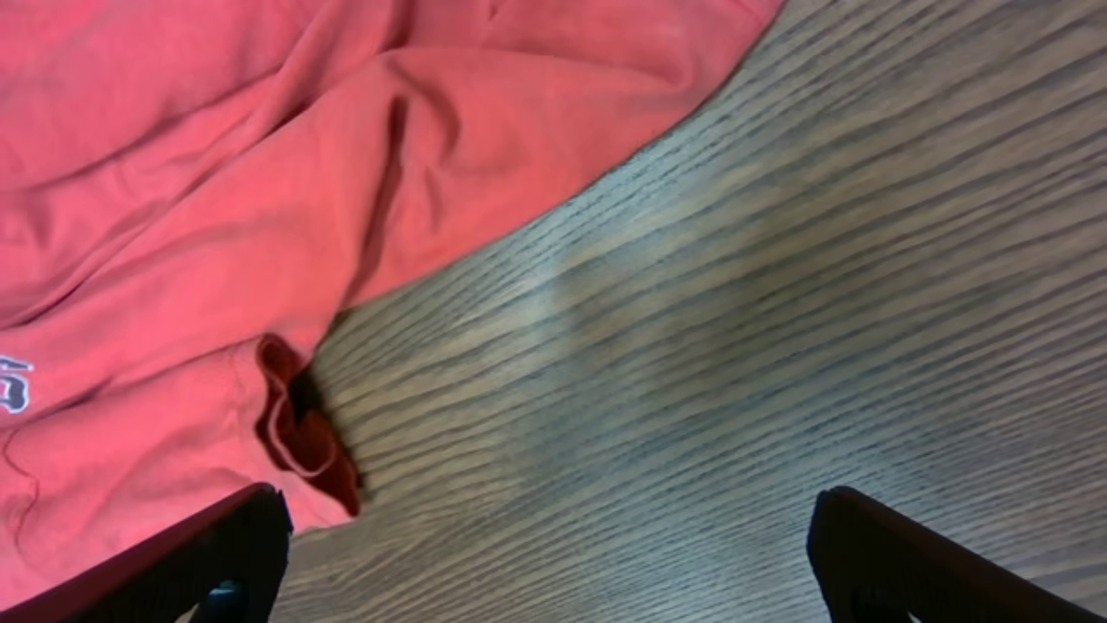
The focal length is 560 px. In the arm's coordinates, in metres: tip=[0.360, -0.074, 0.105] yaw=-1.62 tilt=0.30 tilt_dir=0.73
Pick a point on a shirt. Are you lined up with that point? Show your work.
Shirt: at (173, 173)
Spot straight below the gripper: (616, 340)
Error right in the image ≈ -0.188 m
Error up in the image ≈ 0.059 m
Image right, in the arm's axes = (cos(yaw), sin(yaw)) = (cos(-1.62), sin(-1.62)) = (-0.049, -0.999)
Image up, in the arm's axes = (-sin(yaw), cos(yaw)) = (0.999, -0.049)
Move = error right · image right + error up · image up = -0.188 · (-0.049, -0.999) + 0.059 · (0.999, -0.049) = (0.068, 0.185) m
New position = tip + move = (0.360, -0.074) + (0.068, 0.185) = (0.428, 0.111) m
Length of the move = √(0.068² + 0.185²) = 0.197 m
Lined up (within 0.02 m)? 0.197 ≥ 0.02, so no
